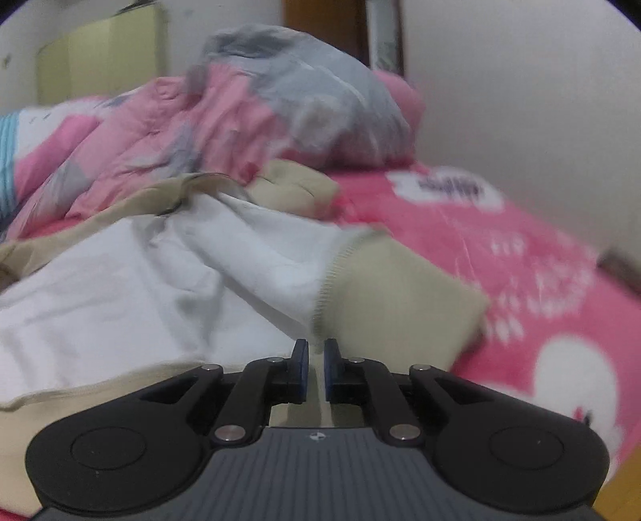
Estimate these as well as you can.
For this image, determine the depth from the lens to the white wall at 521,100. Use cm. 84.8 cm.
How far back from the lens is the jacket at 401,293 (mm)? That's 156 mm.
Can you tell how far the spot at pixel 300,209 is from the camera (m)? Around 0.336 m.
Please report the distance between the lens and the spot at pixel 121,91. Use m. The depth is 1.455 m.
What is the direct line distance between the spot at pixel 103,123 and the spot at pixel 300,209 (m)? Roughly 0.690 m.
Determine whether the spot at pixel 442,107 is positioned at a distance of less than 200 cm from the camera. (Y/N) Y
